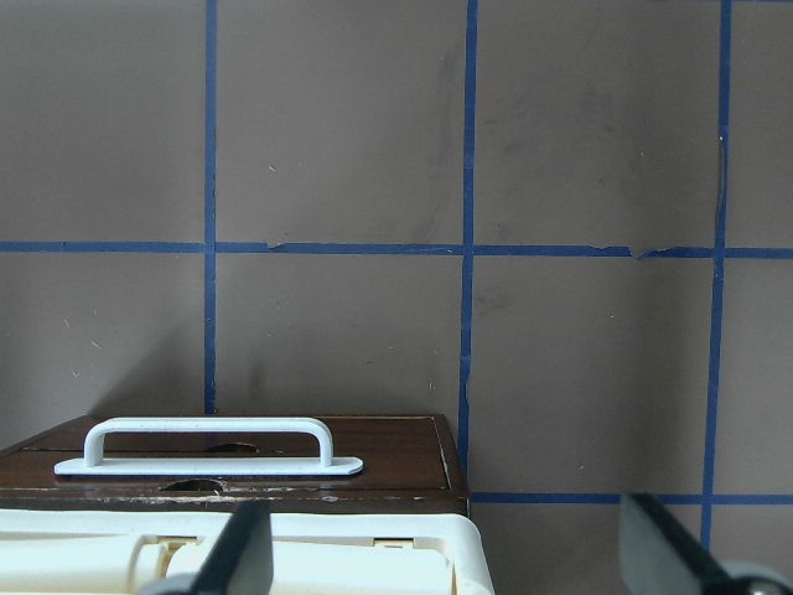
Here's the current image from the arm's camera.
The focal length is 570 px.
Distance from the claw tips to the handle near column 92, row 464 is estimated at 317 mm.
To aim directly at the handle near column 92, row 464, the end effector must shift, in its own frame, down.
